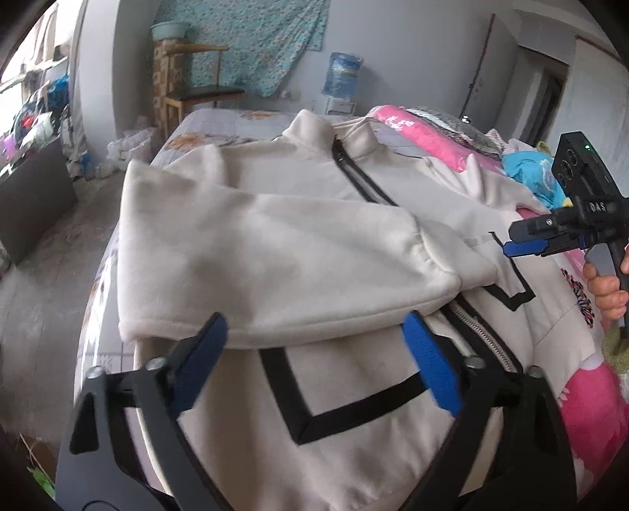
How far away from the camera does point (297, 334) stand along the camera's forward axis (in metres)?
0.14

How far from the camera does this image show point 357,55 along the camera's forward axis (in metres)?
1.40

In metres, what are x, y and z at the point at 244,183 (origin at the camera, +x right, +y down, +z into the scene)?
(-0.082, -0.077, 0.263)

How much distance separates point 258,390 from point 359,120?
0.45m

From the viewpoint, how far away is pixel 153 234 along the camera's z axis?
5.95 inches

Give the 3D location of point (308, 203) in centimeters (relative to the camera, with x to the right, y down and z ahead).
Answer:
(-0.8, -4.7, 24.1)

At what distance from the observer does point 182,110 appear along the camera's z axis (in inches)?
37.34

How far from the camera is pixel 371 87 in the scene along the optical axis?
1766mm

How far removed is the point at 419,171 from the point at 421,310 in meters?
0.33

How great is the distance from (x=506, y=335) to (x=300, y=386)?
20.4 centimetres

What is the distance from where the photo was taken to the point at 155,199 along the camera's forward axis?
17.7 cm

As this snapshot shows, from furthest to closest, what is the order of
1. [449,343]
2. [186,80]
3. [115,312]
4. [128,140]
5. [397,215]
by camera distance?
[186,80] > [128,140] > [397,215] > [115,312] > [449,343]

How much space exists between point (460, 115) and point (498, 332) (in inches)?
111.21

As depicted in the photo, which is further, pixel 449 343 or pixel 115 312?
pixel 115 312

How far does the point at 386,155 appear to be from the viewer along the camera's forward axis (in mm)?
426

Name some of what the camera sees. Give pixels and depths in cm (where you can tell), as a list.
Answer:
- blue garment (538, 176)
- water bottle (344, 75)
- wooden chair (196, 89): 110.3 cm
- cream zip-up jacket (353, 425): 11.1 cm
- floor (50, 256)
- pink floral bedspread (582, 432)

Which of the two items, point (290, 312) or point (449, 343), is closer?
point (449, 343)

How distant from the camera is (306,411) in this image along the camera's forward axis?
0.378 feet
